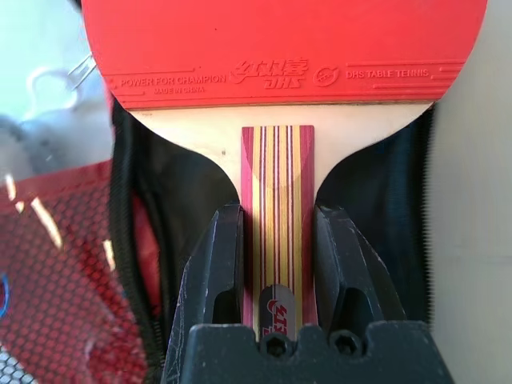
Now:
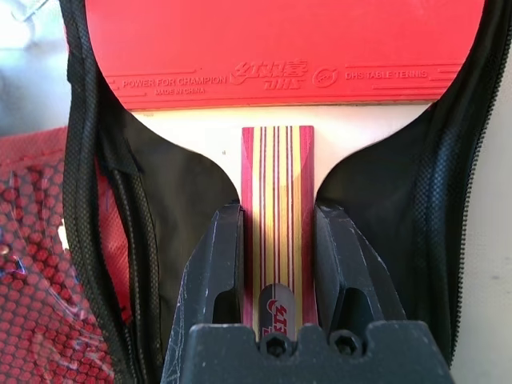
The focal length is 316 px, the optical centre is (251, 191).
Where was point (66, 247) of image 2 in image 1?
[110, 254]
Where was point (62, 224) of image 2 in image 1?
[107, 236]
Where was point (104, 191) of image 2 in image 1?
[138, 209]
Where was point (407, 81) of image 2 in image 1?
moved
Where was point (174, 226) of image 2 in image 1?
[195, 234]
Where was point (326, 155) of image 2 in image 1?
moved
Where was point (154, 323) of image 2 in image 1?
hidden
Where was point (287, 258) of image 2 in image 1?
moved
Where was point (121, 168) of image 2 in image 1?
[152, 190]
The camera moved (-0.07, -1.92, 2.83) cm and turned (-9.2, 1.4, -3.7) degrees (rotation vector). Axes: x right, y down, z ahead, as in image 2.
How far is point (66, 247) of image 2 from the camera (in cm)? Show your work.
Same point in image 1: (110, 254)
Lens distortion: small
With the camera's turn undone = (110, 254) rotated by (9.2, -1.4, 3.7) degrees = (101, 194)
Parallax in y = 194 - 247 = -53 px
Pixels from centre = 194 - 191 = 3 px
Depth = (focal length * move down - pixels from centre * move ahead) / parallax = (316 * (-1.92) - 3 * 2.83) / (-53) = (-606.72 - 8.49) / (-53) = -615.21 / (-53) = 11.6 cm
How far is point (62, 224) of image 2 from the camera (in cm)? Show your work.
Same point in image 1: (107, 236)
Lens distortion: small
With the camera's turn undone = (107, 236) rotated by (9.2, -1.4, 3.7) degrees = (98, 176)
Parallax in y = 176 - 224 = -48 px
Pixels from centre = 176 - 191 = -15 px
Depth = (focal length * move down - pixels from centre * move ahead) / parallax = (316 * (-1.92) - (-15) * 2.83) / (-48) = (-606.72 - (-42.45)) / (-48) = -564.27 / (-48) = 11.8 cm
